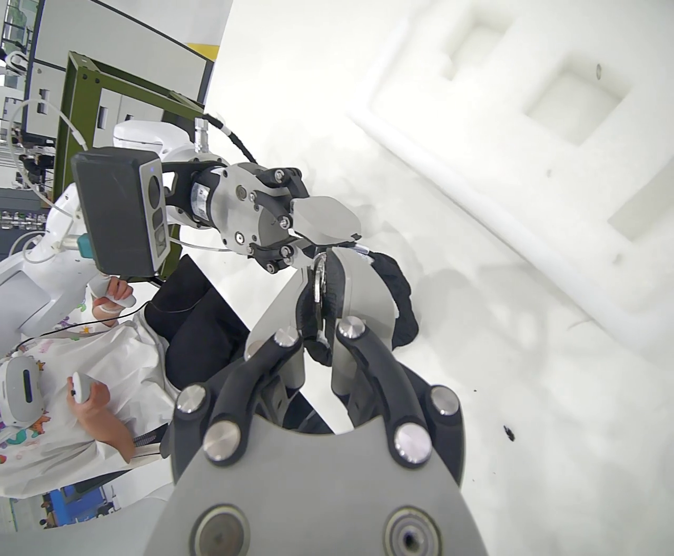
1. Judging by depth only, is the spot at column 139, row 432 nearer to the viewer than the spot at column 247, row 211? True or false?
False
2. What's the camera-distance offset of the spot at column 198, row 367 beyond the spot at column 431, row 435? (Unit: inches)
24.1
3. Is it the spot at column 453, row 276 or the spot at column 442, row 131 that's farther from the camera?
spot at column 453, row 276
